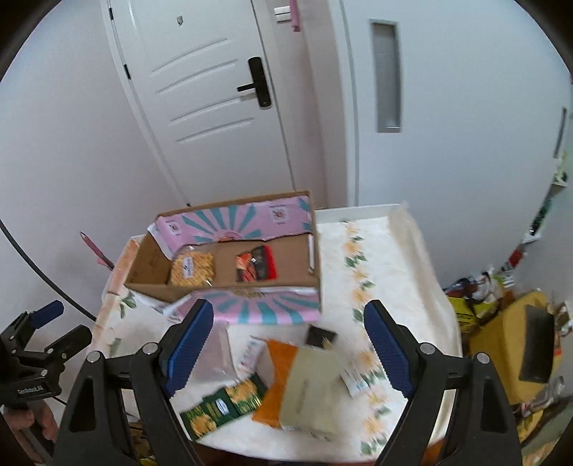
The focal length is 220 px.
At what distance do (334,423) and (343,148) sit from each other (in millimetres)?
439

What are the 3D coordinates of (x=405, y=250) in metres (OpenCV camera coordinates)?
(0.205, 0.008, 0.339)

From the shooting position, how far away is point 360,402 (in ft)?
0.703

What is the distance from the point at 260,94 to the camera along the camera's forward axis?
87.7 cm

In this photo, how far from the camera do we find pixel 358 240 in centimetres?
39.1

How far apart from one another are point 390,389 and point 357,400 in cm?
4.7

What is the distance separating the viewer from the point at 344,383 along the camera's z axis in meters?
0.238

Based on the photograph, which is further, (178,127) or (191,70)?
(178,127)

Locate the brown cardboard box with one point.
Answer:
(229, 283)

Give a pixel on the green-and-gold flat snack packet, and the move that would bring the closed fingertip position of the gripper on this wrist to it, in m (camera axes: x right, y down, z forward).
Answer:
(224,400), offset (-0.086, 0.174, 0.106)

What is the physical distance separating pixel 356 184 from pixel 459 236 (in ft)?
1.291

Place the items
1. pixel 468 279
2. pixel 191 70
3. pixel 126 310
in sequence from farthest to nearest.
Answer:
pixel 191 70 → pixel 468 279 → pixel 126 310

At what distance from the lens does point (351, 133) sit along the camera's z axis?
316 millimetres

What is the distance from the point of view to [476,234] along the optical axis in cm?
49.0

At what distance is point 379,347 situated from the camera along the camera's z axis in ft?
0.284

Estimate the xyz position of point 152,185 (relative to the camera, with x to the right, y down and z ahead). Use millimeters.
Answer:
(-813, -358, 1117)

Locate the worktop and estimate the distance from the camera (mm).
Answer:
(405,283), 314 mm

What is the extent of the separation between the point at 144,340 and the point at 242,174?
1.107 metres

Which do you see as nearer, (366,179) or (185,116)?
(366,179)

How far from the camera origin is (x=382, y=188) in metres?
0.394
